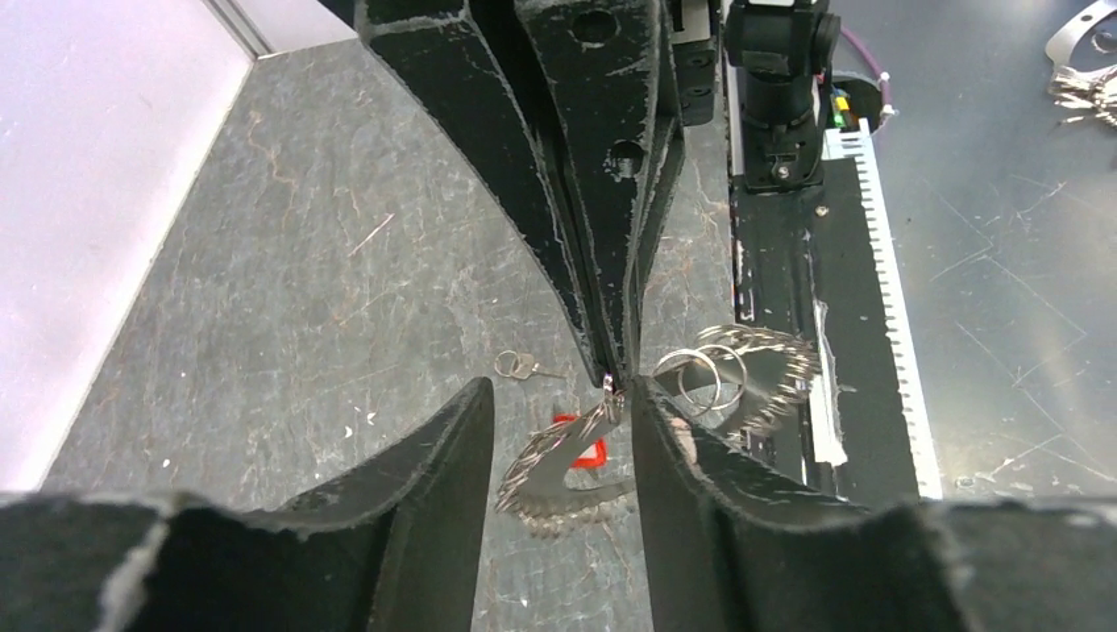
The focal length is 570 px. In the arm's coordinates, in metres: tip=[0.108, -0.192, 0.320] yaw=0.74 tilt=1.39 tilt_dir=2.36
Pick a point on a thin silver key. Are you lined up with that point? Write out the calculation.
Thin silver key: pixel (514, 365)
Going straight down, the gripper lands at: (678, 542)
Error right in the image ≈ -0.131 m
Error up in the image ≈ 0.158 m
Image right, in the arm's axes = (cos(yaw), sin(yaw)) = (cos(0.74), sin(0.74)) = (0.738, 0.674)
Image up, in the arm's axes = (-sin(yaw), cos(yaw)) = (-0.674, 0.738)
Move = error right * image right + error up * image up = -0.131 * (0.738, 0.674) + 0.158 * (-0.674, 0.738) = (-0.203, 0.028) m
New position = tip + move = (0.108, -0.192) + (-0.203, 0.028) = (-0.095, -0.164) m
Distance to move = sqrt((-0.203)^2 + 0.028^2) = 0.205 m
Lined up (within 0.02 m)? 0.205 >= 0.02, so no
